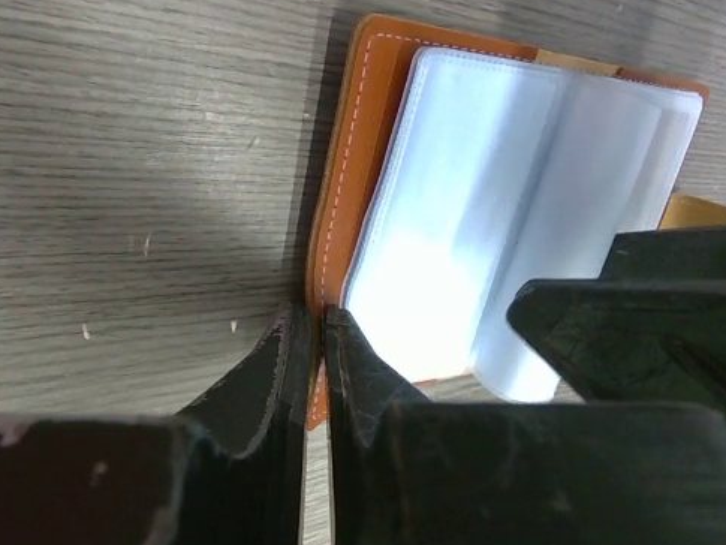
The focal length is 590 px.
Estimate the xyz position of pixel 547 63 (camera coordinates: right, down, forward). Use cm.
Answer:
(5.1, -5.8, 16.4)

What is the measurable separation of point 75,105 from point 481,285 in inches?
4.88

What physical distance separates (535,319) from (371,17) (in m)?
0.08

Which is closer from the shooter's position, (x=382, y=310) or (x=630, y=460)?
(x=630, y=460)

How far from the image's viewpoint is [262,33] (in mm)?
117

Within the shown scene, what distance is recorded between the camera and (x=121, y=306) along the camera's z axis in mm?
125

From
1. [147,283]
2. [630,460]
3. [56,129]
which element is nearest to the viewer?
[630,460]

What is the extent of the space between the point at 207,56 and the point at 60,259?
0.163ft

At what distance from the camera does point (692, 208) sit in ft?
0.77

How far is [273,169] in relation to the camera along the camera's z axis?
0.432 feet

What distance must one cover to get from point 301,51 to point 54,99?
5.1 centimetres

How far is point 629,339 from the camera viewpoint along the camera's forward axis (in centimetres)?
12.8

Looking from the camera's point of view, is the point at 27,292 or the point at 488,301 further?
the point at 488,301

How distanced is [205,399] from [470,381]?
14.0 centimetres

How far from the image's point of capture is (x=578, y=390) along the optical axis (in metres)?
0.14

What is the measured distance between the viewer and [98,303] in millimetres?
121

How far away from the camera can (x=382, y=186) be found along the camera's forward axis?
0.14 meters

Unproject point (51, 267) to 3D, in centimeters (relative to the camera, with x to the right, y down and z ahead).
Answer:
(-6.1, -0.1, 11.2)

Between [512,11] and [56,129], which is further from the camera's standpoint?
[512,11]

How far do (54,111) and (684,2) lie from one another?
193 mm

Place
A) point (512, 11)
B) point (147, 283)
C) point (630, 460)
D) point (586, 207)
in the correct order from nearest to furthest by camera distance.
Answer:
point (630, 460)
point (147, 283)
point (512, 11)
point (586, 207)

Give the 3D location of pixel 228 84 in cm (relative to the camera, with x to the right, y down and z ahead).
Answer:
(-2.8, -3.8, 11.7)

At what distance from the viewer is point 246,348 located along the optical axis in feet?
0.49
